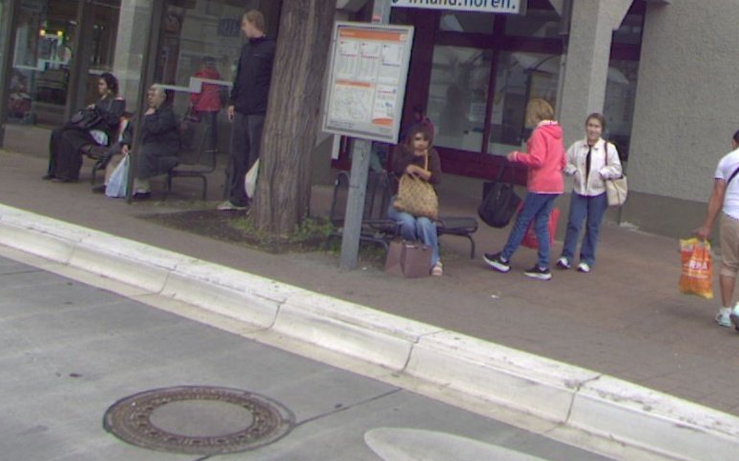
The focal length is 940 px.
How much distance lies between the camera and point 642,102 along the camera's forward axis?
12348mm

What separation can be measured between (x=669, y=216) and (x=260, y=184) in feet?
19.4

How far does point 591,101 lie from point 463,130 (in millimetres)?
5347

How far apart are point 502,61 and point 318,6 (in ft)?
28.1

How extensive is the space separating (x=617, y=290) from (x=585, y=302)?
90 cm

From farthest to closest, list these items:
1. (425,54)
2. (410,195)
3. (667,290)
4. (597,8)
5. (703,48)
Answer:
1. (425,54)
2. (703,48)
3. (597,8)
4. (667,290)
5. (410,195)

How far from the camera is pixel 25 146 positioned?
589 inches

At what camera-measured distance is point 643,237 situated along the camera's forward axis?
1205cm

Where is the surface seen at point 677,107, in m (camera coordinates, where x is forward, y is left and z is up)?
(12.06, -4.10, 1.57)

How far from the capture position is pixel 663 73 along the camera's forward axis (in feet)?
39.9

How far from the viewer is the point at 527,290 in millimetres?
7807

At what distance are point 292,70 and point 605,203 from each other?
10.4 feet

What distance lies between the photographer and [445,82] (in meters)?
15.3

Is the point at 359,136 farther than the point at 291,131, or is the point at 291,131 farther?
the point at 291,131

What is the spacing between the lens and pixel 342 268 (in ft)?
25.1

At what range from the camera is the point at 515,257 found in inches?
328

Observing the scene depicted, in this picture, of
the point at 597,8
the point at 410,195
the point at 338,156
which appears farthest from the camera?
the point at 338,156

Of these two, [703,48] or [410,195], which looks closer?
[410,195]

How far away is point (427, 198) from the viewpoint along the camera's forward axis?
794 centimetres

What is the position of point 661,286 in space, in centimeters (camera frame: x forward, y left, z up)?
(873, -276, -51)

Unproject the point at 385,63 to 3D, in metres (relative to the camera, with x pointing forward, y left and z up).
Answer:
(7.36, -0.13, 1.27)

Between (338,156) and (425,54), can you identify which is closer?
(425,54)

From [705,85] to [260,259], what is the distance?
7.00 metres
